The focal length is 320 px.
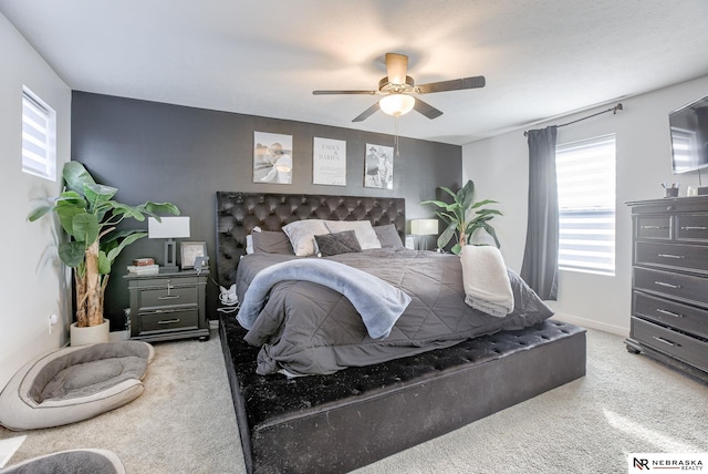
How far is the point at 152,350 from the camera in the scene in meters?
2.61

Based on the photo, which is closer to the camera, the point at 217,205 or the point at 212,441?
the point at 212,441

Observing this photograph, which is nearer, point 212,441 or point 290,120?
point 212,441

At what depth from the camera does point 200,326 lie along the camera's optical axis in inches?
123

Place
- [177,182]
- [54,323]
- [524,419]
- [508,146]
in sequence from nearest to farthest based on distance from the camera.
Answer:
[524,419] → [54,323] → [177,182] → [508,146]

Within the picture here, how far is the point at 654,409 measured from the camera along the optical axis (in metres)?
1.92

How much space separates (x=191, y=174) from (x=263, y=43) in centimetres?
181

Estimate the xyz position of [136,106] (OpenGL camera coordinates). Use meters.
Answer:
(-2.22, 1.33, -3.24)

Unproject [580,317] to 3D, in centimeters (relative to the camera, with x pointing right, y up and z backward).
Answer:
(260, -92, -366)

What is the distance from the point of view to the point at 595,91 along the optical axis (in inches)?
121

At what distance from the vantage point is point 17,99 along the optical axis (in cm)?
214

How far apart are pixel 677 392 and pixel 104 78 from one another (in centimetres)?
498

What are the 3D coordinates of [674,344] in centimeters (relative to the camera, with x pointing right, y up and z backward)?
(239, -81, -238)

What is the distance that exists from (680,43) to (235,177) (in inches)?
157

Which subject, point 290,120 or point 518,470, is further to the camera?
point 290,120

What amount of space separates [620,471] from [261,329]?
181 centimetres

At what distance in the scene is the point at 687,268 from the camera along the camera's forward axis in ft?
7.70

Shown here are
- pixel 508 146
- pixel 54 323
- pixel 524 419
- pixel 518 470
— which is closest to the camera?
pixel 518 470

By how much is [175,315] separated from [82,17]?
2349 millimetres

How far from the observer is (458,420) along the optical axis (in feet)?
5.55

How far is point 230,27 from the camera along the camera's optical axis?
2051mm

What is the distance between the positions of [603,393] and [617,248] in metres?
1.93

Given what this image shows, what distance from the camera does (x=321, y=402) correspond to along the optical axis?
134 cm
